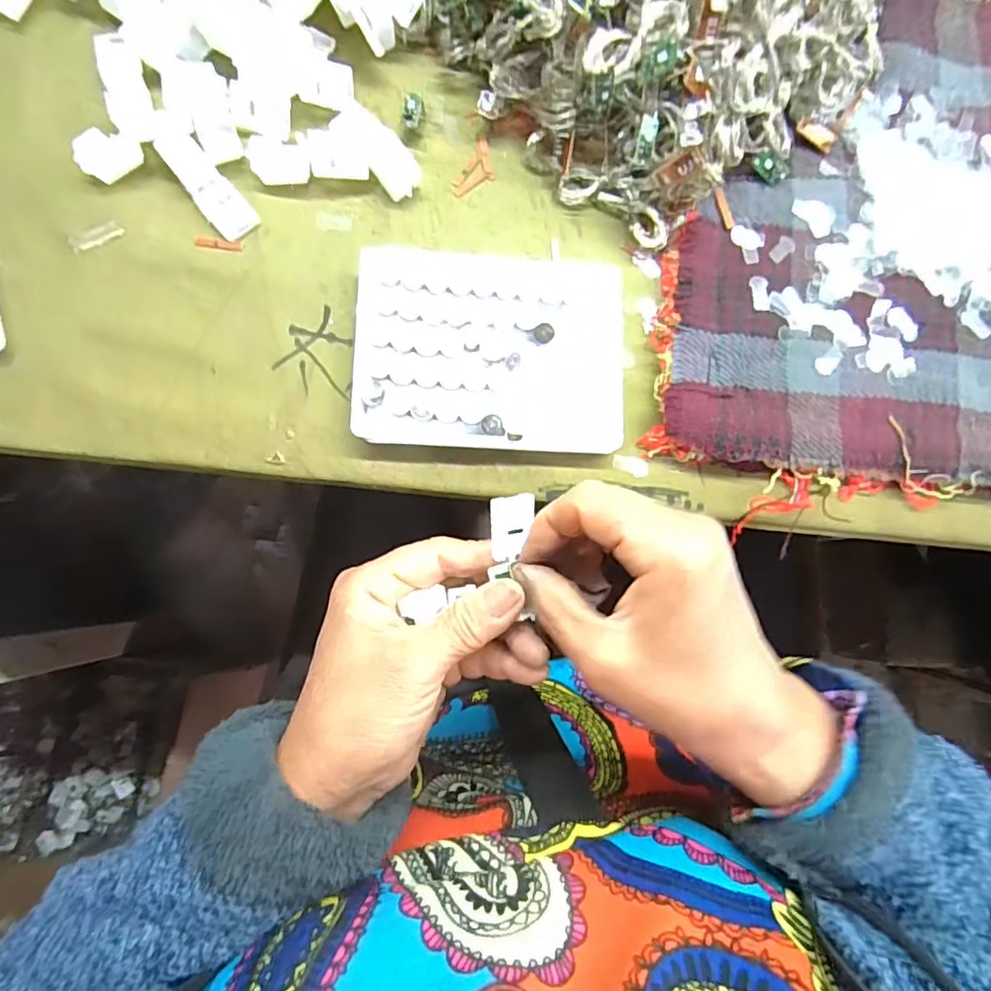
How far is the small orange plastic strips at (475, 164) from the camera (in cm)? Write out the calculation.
Edge pixels: (487, 140), (455, 196)
Physical span: about 3.4 cm
Apparent span = sqrt((487 - 455)^2 + (196 - 140)^2) = 64 px
Focal length: about 570 px
Depth = focal length * physical span / apparent span = 570 * 3.4 / 64 = 30.3 cm
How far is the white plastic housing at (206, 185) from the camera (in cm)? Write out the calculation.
Edge pixels: (156, 114), (253, 229)
Physical span: about 7.4 cm
Apparent span = sqrt((253 - 156)^2 + (229 - 114)^2) = 150 px
Depth = focal length * physical span / apparent span = 570 * 7.4 / 150 = 28.1 cm
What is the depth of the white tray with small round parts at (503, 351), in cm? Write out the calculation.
Edge pixels: (353, 350), (624, 350)
Physical span: about 13.4 cm
Apparent span = 624 - 353 = 271 px
Depth = focal length * physical span / apparent span = 570 * 13.4 / 271 = 28.2 cm
